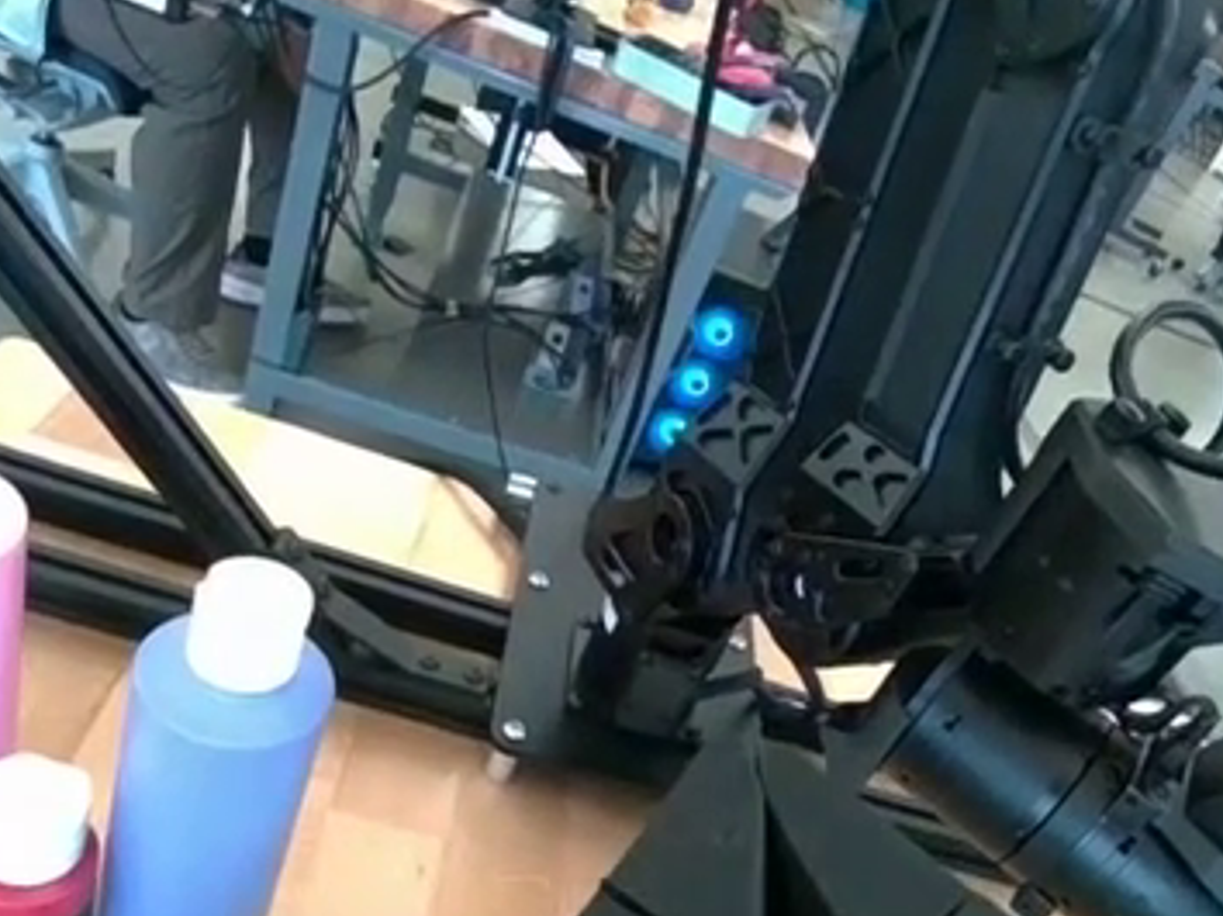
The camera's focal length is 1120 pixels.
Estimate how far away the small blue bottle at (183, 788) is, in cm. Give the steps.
Actual size: about 4.5 cm
Endpoints: (119, 778), (297, 806)
Apparent size = sqrt((297 - 119)^2 + (806 - 778)^2) = 180 px
Distance = focal length * actual size / apparent size = 1120 * 4.5 / 180 = 28.0 cm
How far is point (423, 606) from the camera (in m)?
0.52
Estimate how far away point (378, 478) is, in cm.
60.9
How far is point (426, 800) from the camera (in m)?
0.45
